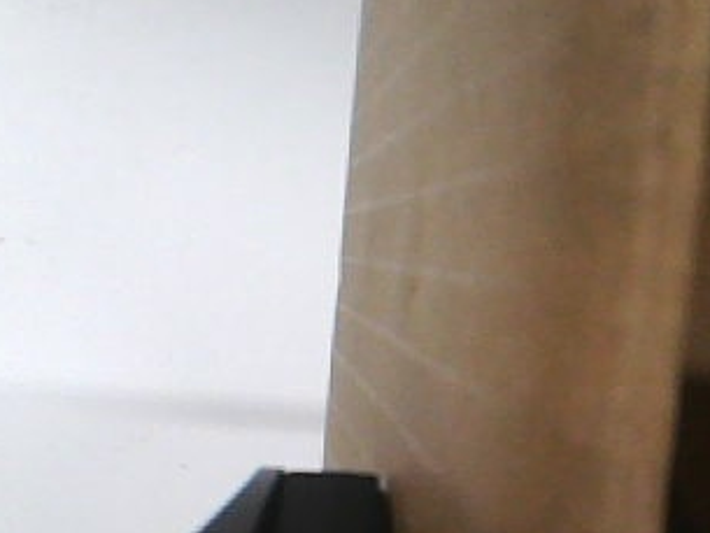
the spot at pixel x=22, y=273 depth (from camera) (meters) = 0.437
Euclidean the spot at pixel x=513, y=157–the spot at pixel x=259, y=84 (meters) = 0.369
the spot at pixel x=154, y=394 distance from viewpoint (meters) = 0.436
the spot at pixel x=259, y=84 distance to camera (meters) = 0.443
